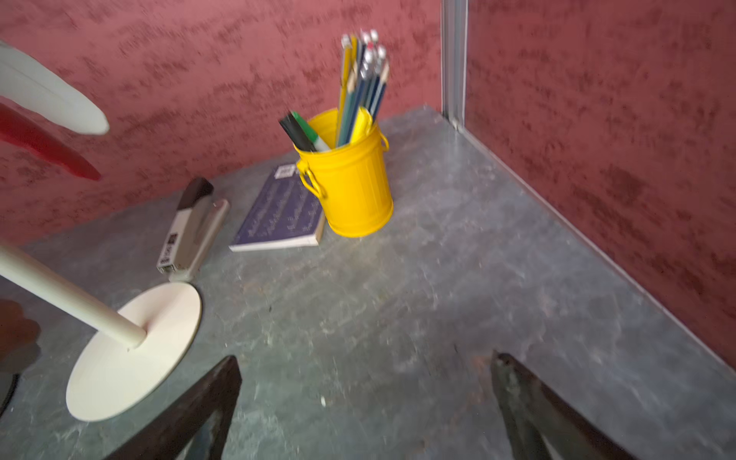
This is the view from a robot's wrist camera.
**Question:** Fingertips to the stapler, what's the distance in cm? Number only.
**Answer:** 37.7

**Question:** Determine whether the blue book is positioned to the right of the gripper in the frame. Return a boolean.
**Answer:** False

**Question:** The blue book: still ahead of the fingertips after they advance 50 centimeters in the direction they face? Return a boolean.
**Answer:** False

